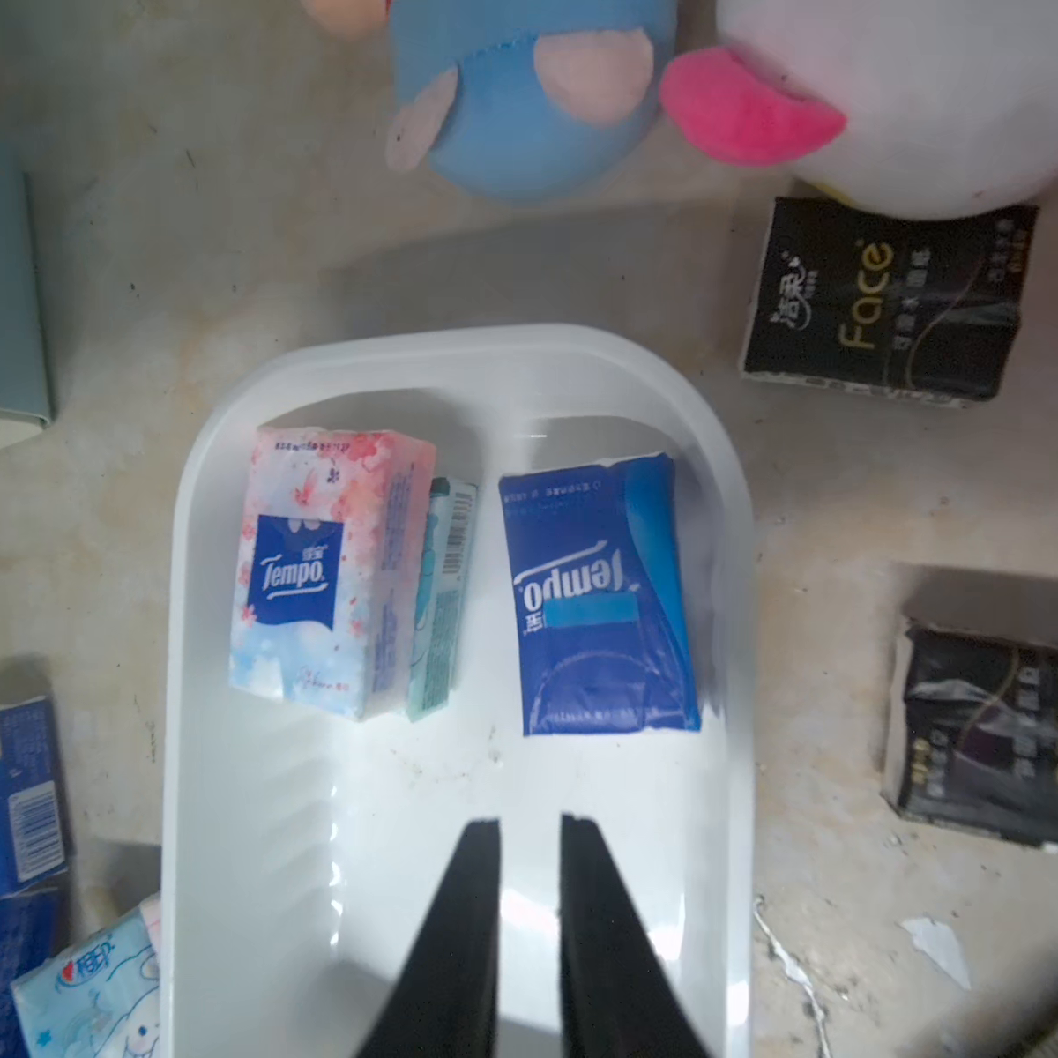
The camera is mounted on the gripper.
**Of the dark blue packet located at <593, 545> or the black packet located at <887, 302>, which would a left-moving sweep hit last?
(A) the dark blue packet
(B) the black packet**
A

**From the camera's viewpoint, on which side of the dark blue packet located at <593, 545> is the black packet located at <887, 302> located: left or right?
(A) left
(B) right**
B

**From the viewpoint of someone looking out from the camera, is the box located at <0, 850> on their right or left?
(A) left
(B) right**
A

